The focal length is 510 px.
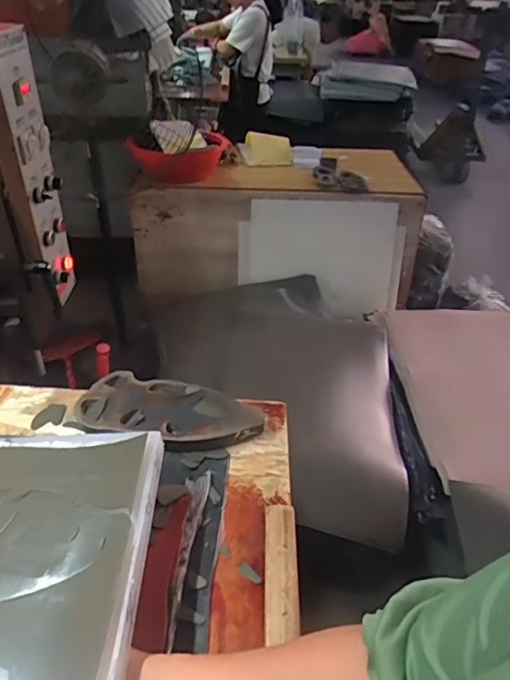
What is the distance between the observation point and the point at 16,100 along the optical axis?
0.874 metres

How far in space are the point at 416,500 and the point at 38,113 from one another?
4.635ft

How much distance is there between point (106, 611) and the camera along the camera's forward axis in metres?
0.398

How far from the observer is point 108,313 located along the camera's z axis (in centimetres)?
219.3

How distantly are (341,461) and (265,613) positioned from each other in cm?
116.6

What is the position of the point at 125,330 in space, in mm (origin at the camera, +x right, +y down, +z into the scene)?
(-563, -41, 2237)

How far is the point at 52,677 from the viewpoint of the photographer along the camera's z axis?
36.4 cm

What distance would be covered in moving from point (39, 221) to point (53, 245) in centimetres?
9.9

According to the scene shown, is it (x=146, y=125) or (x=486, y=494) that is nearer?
(x=486, y=494)

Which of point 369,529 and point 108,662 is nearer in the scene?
point 108,662

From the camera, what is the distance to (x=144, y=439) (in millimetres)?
540

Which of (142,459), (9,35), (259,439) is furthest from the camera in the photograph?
(9,35)

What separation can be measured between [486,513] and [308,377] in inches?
27.91

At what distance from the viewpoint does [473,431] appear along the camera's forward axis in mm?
1785

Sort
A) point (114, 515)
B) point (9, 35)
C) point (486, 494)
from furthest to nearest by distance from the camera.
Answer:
point (486, 494) > point (9, 35) > point (114, 515)

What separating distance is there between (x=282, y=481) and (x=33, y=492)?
0.294 m

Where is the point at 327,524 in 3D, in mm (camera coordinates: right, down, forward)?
(205, 522, 1460)

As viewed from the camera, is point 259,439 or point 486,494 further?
point 486,494

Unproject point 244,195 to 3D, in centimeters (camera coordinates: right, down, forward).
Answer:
(-4.7, -66.0, 235.3)

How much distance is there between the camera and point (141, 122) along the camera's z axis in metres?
2.164

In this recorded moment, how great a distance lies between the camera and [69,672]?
364 mm

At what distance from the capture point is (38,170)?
972mm

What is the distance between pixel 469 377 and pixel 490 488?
51.9 centimetres
